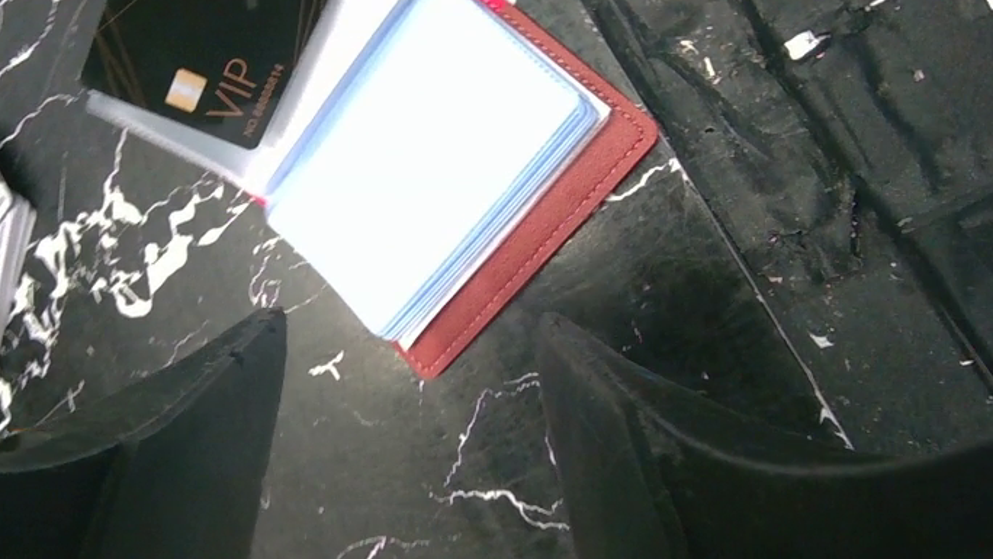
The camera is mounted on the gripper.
Query: What's the approach-axis offset to the red card holder located at <623, 140> from the fingertips, in metres? No need to be exact. Just the number.
Result: 0.05
Query: Is the closest approach of the TCP's axis to the red card holder located at <623, 140> within 0.04 meters?
Result: no
